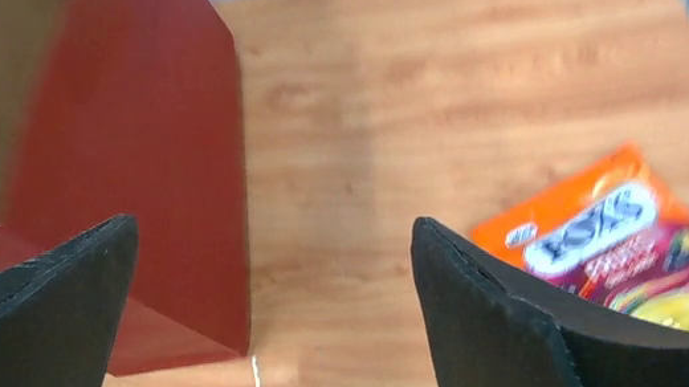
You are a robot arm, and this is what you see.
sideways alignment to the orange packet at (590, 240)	Right: 8.3 in.
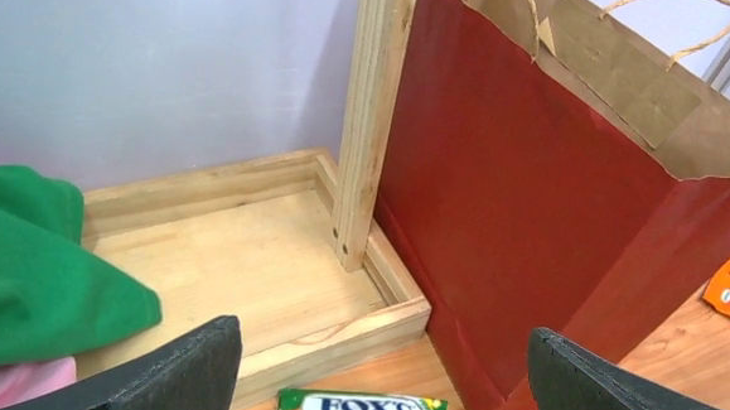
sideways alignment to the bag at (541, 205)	Right: 3.5 in.
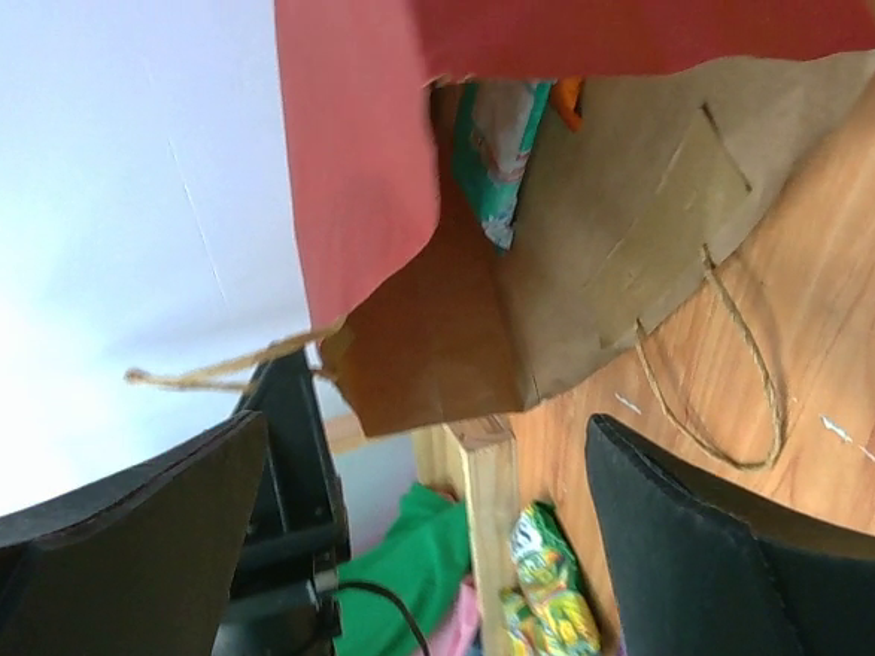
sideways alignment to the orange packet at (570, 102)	Right: 2.8 in.
